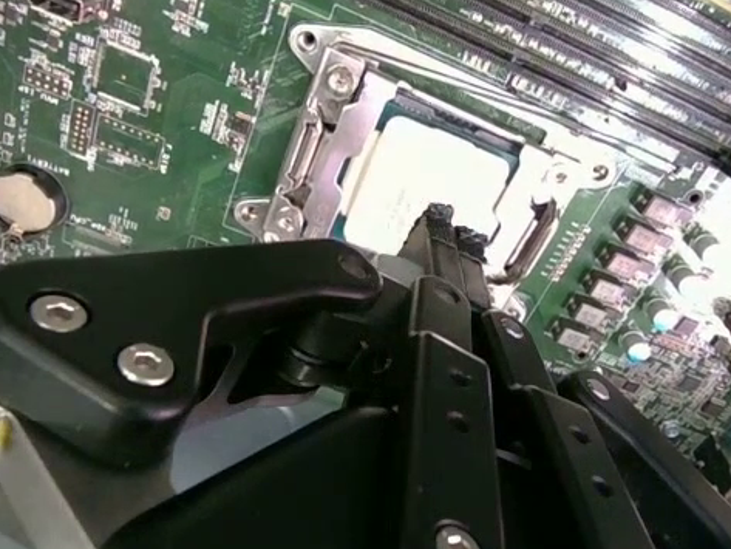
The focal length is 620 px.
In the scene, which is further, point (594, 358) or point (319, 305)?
point (594, 358)

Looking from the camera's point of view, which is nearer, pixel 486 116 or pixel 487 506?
pixel 487 506

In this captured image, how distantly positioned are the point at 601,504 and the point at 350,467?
0.033m

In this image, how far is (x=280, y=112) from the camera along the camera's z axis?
0.596 ft

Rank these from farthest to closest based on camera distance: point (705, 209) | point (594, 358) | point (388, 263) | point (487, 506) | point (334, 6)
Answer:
point (594, 358), point (705, 209), point (334, 6), point (388, 263), point (487, 506)

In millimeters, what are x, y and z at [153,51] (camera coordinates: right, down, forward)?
(-59, -62, 176)

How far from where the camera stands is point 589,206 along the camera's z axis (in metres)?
0.190

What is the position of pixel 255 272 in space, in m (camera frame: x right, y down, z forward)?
(-0.017, 0.000, 0.098)

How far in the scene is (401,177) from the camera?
0.181m

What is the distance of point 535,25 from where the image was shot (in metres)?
0.163

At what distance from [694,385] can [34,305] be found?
0.725 feet

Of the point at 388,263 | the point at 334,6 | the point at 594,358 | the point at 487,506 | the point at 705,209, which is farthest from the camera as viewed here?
the point at 594,358

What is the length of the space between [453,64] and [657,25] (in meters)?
0.055

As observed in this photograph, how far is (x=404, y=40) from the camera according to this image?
0.551 ft

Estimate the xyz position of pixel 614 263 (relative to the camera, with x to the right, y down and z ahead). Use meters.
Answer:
(0.079, -0.003, 0.191)

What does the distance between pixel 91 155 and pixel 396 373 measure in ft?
0.460

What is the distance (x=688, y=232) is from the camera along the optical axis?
19.2 centimetres

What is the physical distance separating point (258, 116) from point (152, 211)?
4.8 cm

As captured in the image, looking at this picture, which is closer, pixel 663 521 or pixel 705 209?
pixel 663 521

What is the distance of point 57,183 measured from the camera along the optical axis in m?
0.197

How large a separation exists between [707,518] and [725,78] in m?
0.129

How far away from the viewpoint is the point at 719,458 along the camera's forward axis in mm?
223

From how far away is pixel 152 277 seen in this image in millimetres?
86
